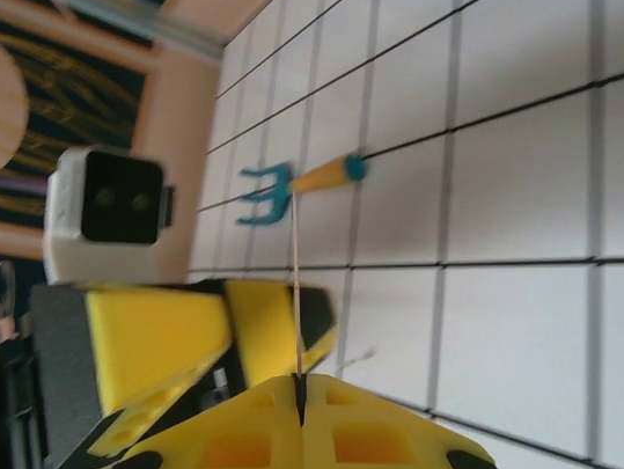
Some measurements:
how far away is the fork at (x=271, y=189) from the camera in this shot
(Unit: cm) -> It's 55.8 cm away.
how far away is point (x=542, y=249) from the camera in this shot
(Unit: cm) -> It's 26.7 cm away.
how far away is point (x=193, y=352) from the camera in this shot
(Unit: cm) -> It's 12.8 cm away.
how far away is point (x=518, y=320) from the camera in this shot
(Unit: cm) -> It's 27.1 cm away.
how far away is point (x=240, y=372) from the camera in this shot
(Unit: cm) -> It's 20.2 cm away.
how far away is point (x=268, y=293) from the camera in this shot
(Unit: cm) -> It's 19.7 cm away.
